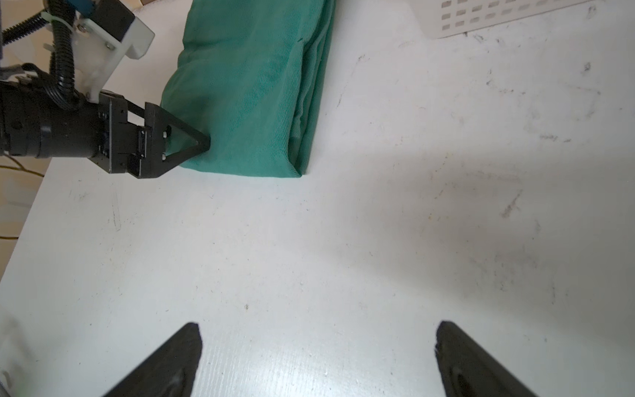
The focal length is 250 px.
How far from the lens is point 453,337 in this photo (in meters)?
0.084

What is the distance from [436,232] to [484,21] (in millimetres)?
163

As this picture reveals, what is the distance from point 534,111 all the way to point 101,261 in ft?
1.664

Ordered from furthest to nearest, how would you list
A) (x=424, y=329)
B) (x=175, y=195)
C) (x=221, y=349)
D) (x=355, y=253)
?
(x=175, y=195) → (x=221, y=349) → (x=355, y=253) → (x=424, y=329)

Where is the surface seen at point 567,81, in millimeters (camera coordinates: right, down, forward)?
(181, -79, 179)

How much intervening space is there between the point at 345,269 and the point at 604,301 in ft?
0.511

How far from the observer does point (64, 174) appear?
45.6 centimetres

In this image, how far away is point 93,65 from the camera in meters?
0.238

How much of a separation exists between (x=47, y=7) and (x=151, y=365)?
31.4 centimetres

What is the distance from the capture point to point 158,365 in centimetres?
7.1

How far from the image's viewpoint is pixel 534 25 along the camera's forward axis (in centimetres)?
19.8

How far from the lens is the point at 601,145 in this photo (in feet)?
0.535

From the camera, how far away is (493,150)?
187mm

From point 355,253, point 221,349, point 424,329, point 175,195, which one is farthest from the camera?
point 175,195

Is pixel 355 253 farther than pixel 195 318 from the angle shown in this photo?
No

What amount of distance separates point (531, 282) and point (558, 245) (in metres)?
0.028

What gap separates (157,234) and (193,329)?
26.9 cm

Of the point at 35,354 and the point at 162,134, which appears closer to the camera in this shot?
the point at 162,134

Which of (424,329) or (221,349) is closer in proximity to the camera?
(424,329)

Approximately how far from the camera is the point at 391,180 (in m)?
0.211

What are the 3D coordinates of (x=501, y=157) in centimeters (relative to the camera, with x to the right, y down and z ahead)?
(13.6, -2.8, 18.4)

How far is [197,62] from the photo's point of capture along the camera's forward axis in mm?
345

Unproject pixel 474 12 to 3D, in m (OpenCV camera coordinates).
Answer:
(0.119, -0.133, 0.188)
